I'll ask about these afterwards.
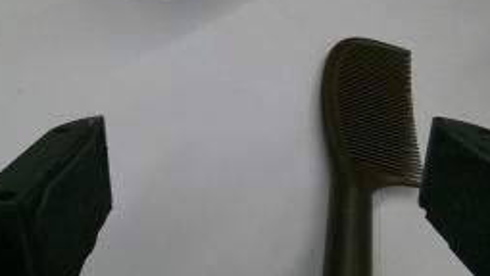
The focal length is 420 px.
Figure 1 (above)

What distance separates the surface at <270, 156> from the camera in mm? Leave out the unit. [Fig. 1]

205

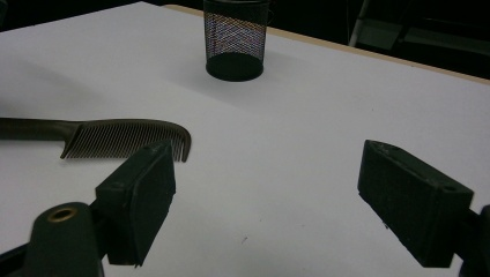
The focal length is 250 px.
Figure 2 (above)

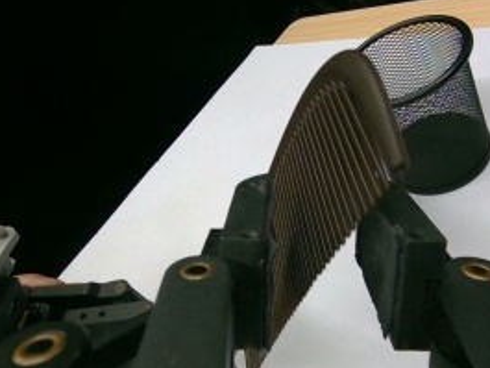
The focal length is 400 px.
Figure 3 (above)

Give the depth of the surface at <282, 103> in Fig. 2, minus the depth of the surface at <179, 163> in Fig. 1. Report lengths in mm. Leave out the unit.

107

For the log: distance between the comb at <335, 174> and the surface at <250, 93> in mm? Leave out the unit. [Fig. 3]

480

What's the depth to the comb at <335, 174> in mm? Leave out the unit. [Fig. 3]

91

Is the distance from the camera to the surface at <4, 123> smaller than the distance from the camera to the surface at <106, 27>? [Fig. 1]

Yes

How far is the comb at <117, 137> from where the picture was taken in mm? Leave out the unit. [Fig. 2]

235

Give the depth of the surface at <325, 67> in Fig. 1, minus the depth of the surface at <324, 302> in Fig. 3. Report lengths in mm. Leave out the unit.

-53

